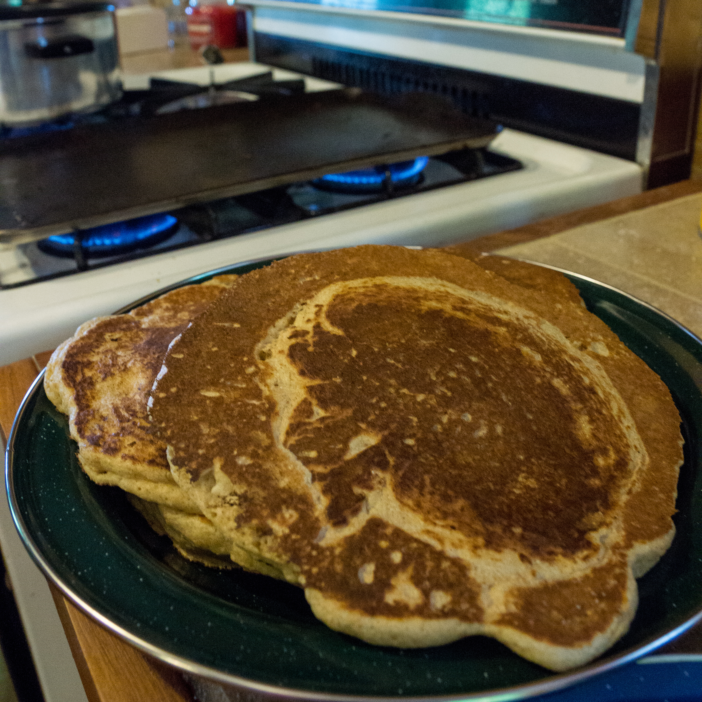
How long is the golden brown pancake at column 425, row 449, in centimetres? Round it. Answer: 17
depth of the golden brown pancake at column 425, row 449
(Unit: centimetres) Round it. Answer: 30
